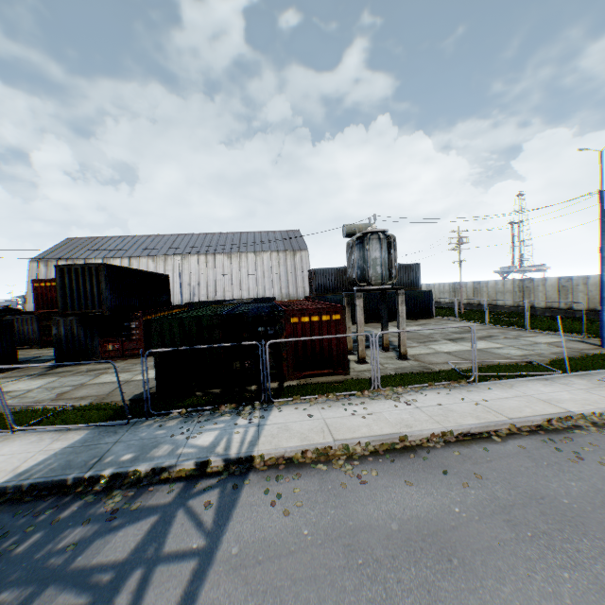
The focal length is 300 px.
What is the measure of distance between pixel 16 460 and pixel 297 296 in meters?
48.5

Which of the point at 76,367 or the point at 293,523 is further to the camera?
the point at 76,367

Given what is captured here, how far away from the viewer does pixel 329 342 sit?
1286cm

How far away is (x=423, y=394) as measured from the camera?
33.6 feet

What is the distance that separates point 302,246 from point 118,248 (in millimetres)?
34786

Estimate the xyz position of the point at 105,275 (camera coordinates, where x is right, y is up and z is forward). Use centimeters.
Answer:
(-1136, 155, 1744)

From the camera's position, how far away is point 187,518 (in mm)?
5445

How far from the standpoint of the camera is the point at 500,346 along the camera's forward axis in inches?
662

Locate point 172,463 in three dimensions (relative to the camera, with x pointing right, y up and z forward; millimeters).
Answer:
(-2968, -3680, 6906)

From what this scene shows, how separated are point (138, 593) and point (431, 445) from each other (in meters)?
6.32

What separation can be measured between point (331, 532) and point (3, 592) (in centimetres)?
473

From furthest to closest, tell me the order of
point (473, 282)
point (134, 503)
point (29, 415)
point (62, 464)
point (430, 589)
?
point (473, 282) → point (29, 415) → point (62, 464) → point (134, 503) → point (430, 589)

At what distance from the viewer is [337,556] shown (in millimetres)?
4500

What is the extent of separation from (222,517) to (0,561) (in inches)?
133

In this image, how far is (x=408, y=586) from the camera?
3.99m

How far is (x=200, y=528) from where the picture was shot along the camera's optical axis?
5.18 meters

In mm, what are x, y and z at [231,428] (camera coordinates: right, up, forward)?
(-2011, -3556, 8523)

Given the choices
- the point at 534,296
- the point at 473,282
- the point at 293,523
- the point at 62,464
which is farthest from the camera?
the point at 473,282

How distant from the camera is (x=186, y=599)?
3988 millimetres

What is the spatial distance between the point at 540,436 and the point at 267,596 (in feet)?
24.1

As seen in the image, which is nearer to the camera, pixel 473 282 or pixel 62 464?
pixel 62 464

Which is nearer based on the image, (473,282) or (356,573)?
(356,573)

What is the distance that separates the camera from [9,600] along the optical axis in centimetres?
411
